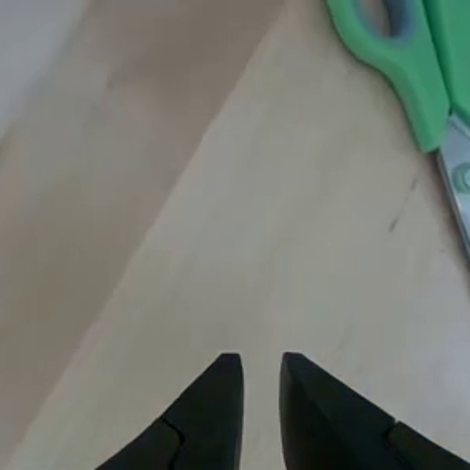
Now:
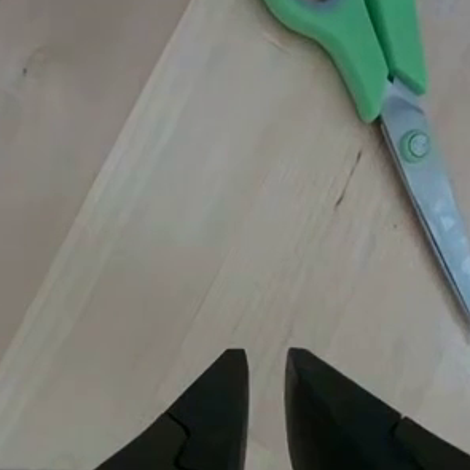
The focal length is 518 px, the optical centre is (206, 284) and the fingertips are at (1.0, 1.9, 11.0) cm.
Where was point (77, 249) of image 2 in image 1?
[143, 265]
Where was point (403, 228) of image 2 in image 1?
[450, 253]
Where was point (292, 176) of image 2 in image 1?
[351, 199]
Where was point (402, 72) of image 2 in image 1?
[460, 107]
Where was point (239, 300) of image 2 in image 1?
[289, 322]
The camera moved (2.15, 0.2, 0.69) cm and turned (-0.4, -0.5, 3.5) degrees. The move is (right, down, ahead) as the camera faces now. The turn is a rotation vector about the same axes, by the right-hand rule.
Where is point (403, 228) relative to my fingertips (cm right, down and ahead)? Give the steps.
Same point in image 1: (450, 253)
Lens distortion: small
Without the rotation = (450, 253) rotated by (0.4, 0.5, -3.5) degrees = (453, 234)
Disparity in x = 453 - 403 = 50 px
Pixels from centre = 453 - 206 = 247 px
Depth = (focal length * move right - pixels from centre * move ahead) / disparity = (518 * 2.15 - 247 * 0.69) / 50 = (1113.7 - 170.43) / 50 = 943.27 / 50 = 18.9 cm
Right of the camera = (x - centre x) * depth / focal length = (403 - 206) * 18.9 / 518 = 7.2 cm
Down from the camera = (y - centre y) * depth / focal length = (228 - 284) * 18.9 / 518 = -2.0 cm
From the fingertips = (right, down, depth) - fingertips = (7.2, -2.0, 18.9) - (1.0, 1.9, 11.0) = (6.2, -3.9, 7.9) cm
Between the fingers? no
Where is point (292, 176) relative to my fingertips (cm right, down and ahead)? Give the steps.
Same point in image 1: (351, 199)
Lens distortion: small
Without the rotation = (351, 199) rotated by (0.4, 0.5, -3.5) degrees = (350, 186)
Disparity in x = 350 - 292 = 58 px
Pixels from centre = 350 - 206 = 144 px
Depth = (focal length * move right - pixels from centre * move ahead) / disparity = (518 * 2.15 - 144 * 0.69) / 58 = (1113.7 - 99.36) / 58 = 1014.34 / 58 = 17.5 cm
Right of the camera = (x - centre x) * depth / focal length = (292 - 206) * 17.5 / 518 = 2.9 cm
Down from the camera = (y - centre y) * depth / focal length = (176 - 284) * 17.5 / 518 = -3.6 cm
From the fingertips = (right, down, depth) - fingertips = (2.9, -3.6, 17.5) - (1.0, 1.9, 11.0) = (1.9, -5.5, 6.5) cm
Between the fingers? no
